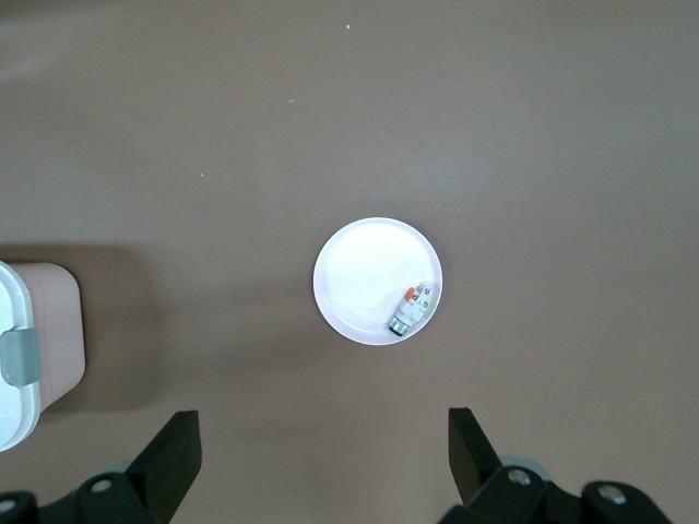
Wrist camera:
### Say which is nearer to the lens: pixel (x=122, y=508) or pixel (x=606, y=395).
pixel (x=122, y=508)

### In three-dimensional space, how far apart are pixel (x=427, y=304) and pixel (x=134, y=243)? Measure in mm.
438

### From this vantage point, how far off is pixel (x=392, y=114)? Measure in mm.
599

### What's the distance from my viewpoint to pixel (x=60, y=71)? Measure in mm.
602

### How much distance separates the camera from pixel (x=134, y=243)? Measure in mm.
624

